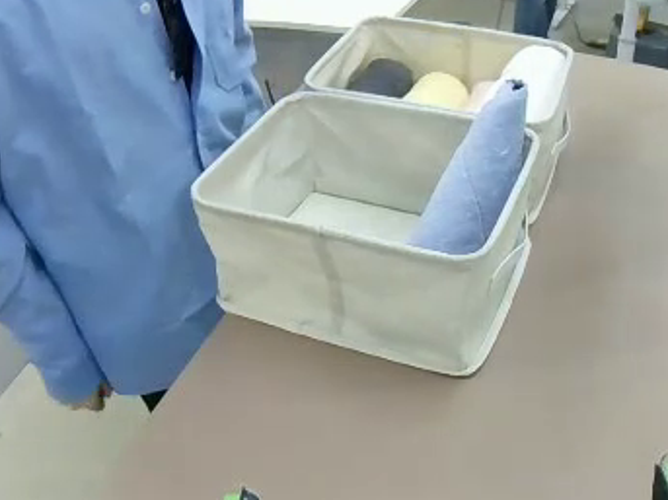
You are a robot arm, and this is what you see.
<question>Estimate the real-world distance between the surface at <88, 454> and the surface at <28, 450>. Roughly is fine.</question>
<answer>About 7 inches</answer>
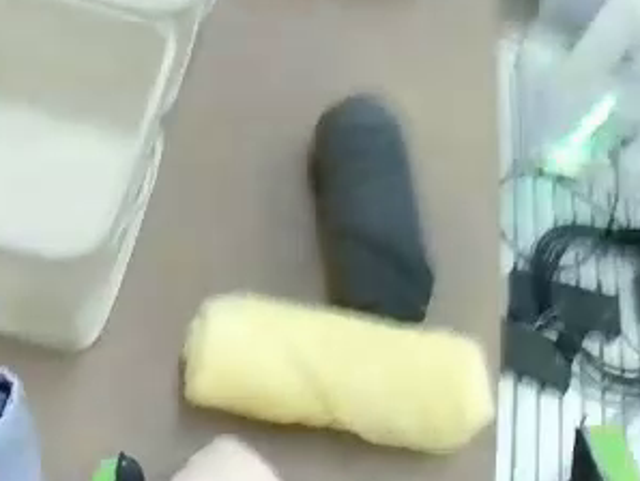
<question>Estimate the real-world distance between the surface at <99, 65> and the surface at <630, 278>. Roughly is fine.</question>
<answer>About 28 inches</answer>
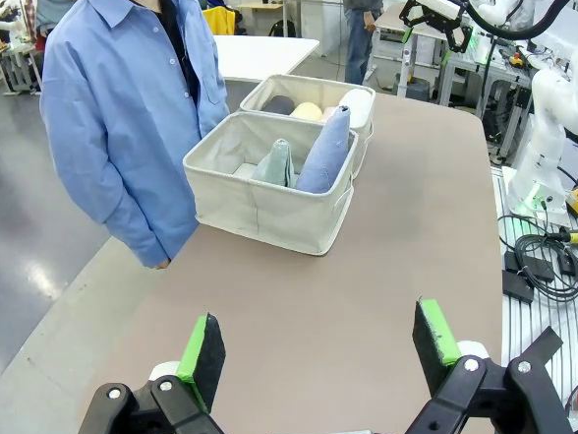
<question>Estimate the real-world distance between the surface at <222, 274> and the surface at <78, 42>. Roughly is fine.</question>
<answer>About 20 inches</answer>
